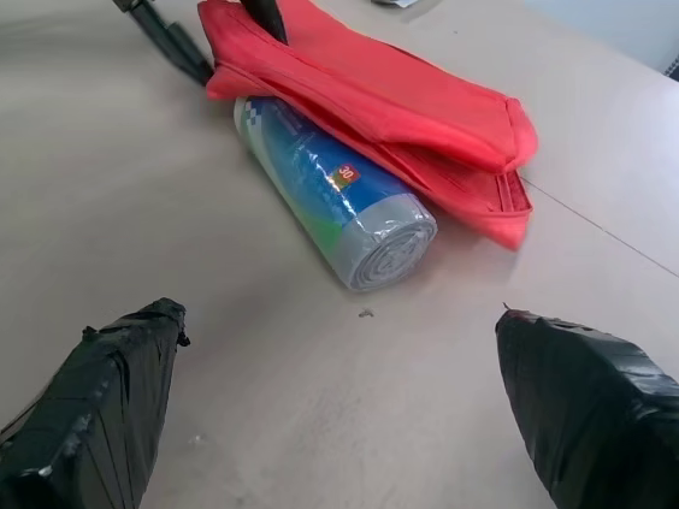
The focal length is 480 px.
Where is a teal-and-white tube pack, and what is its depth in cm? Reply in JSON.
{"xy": [329, 193], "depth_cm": 23.5}
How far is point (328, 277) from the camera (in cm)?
25.2
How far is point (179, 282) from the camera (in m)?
0.234
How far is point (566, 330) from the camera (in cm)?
7.8
